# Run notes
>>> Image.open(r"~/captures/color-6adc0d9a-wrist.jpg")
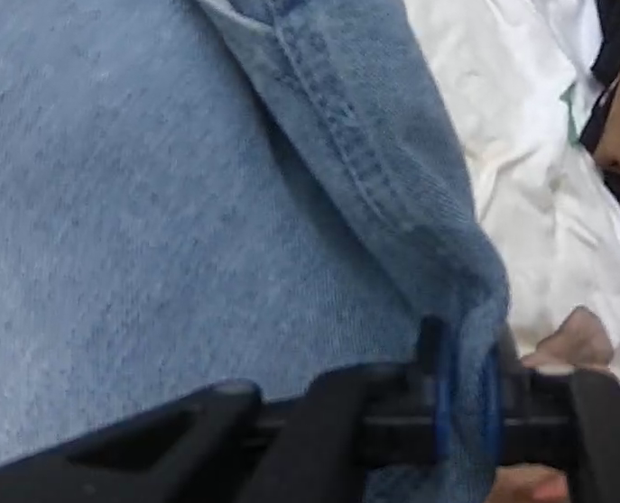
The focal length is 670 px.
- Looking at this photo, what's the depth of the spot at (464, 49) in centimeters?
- about 43.9 cm
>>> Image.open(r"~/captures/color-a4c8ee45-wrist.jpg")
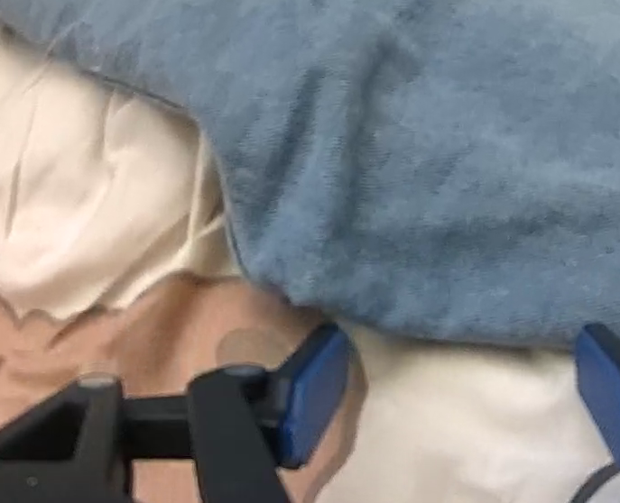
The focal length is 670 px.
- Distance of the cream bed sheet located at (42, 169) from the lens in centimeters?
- about 22.3 cm
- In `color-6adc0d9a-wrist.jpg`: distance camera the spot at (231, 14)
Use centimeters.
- about 14.2 cm
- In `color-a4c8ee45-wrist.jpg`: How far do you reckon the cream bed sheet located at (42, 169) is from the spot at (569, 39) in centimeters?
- about 18.5 cm
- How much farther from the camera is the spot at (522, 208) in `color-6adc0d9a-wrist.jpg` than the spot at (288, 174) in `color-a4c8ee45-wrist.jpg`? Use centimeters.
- 23.9 cm
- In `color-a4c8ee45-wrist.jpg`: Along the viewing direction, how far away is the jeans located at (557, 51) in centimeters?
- about 18.7 cm
